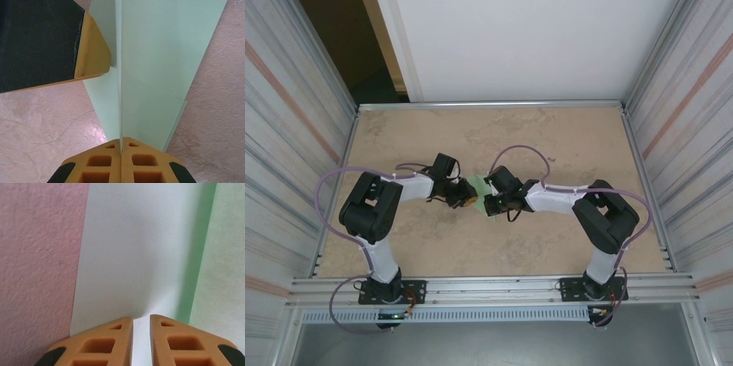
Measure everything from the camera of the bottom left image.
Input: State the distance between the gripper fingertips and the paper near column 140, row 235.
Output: roughly 1.9 inches
